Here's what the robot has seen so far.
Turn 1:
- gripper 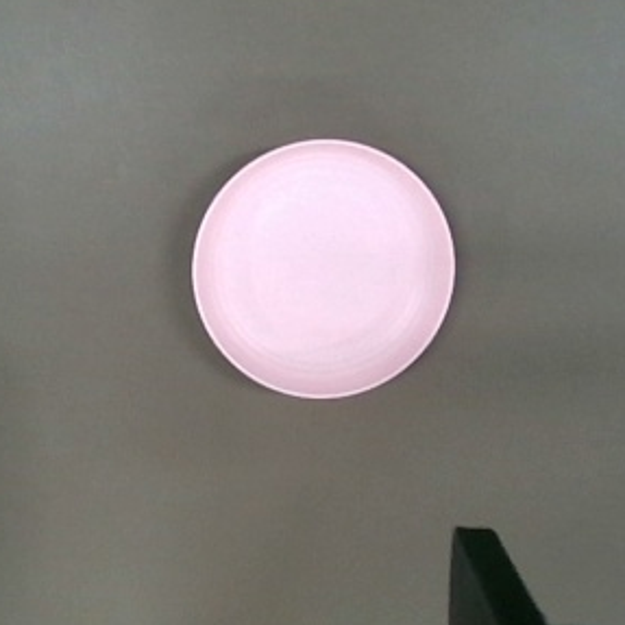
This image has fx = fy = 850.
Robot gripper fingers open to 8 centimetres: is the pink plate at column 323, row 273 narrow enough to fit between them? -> Nope.
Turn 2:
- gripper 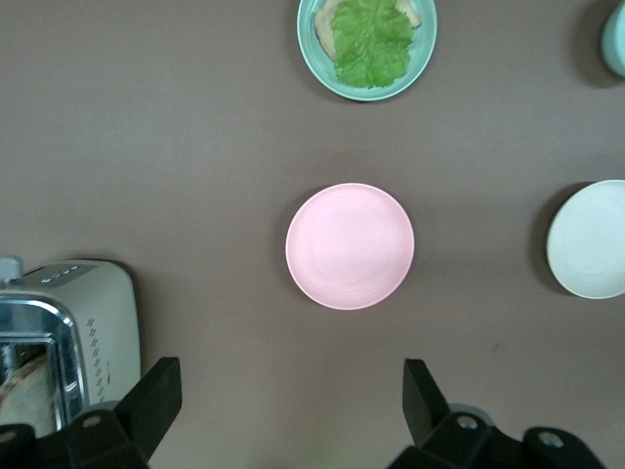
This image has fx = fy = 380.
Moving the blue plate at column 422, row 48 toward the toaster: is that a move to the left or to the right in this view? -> Left.
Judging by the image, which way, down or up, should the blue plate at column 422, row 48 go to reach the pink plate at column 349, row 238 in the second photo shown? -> Down.
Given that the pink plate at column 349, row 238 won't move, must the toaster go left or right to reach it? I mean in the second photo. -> Right.
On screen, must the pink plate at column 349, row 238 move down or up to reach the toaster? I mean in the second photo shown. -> Down.
